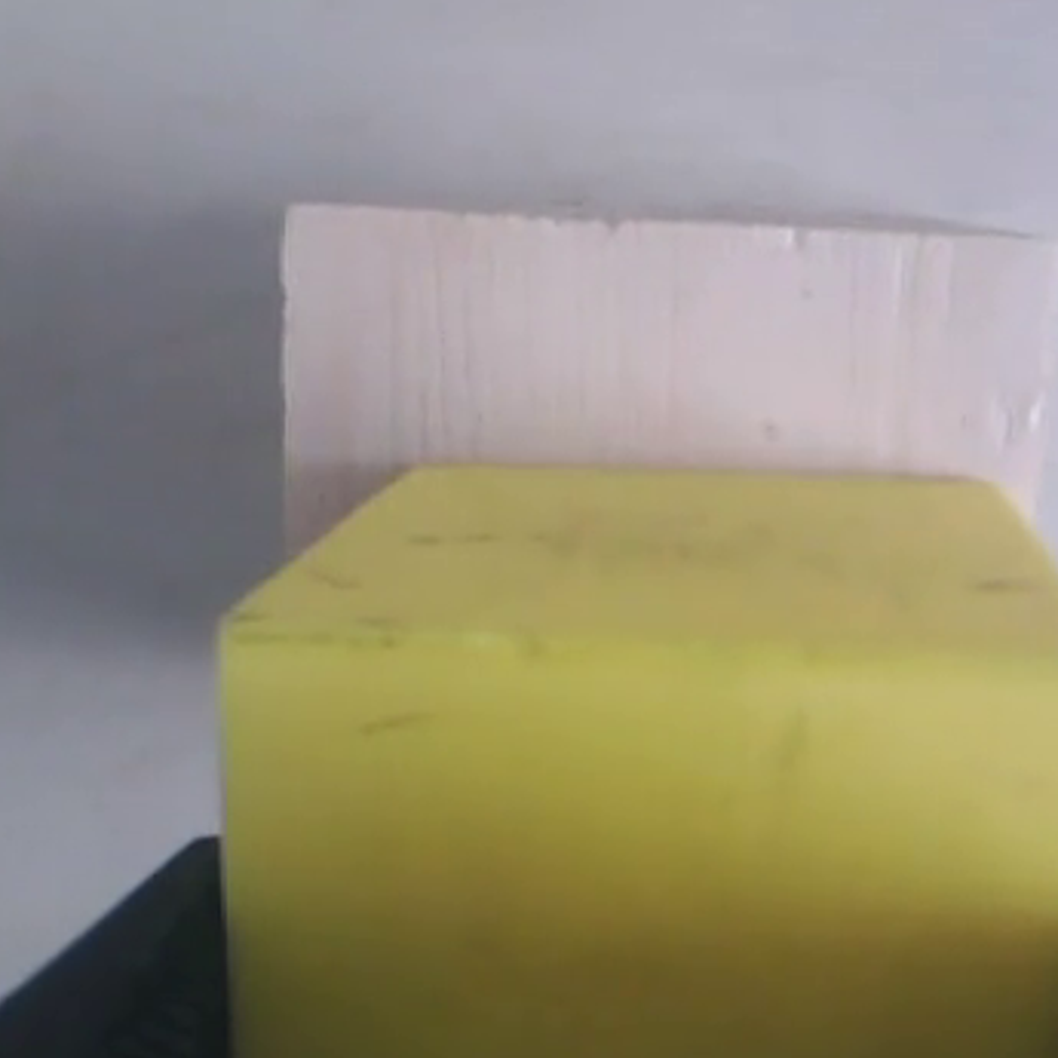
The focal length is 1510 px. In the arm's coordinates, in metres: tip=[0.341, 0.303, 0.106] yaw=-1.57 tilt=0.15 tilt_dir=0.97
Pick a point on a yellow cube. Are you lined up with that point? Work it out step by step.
Yellow cube: pixel (676, 801)
Where the gripper would land: (660, 946)
Gap right in the image ~ 0.002 m
Gap up in the image ~ 0.023 m
Image right, in the arm's axes = (cos(yaw), sin(yaw)) = (cos(-1.57), sin(-1.57)) = (0.001, -1.000)
Image up, in the arm's axes = (-sin(yaw), cos(yaw)) = (1.000, 0.001)
Move = gap right * image right + gap up * image up = 0.002 * (0.001, -1.000) + 0.023 * (1.000, 0.001) = (0.023, -0.002) m
Target = tip + move = (0.341, 0.303) + (0.023, -0.002) = (0.364, 0.301) m
Distance to move = sqrt(0.023**2 + (-0.002)**2) = 0.023 m
Lined up (within 0.02 m)? 0.023 >= 0.02, so no
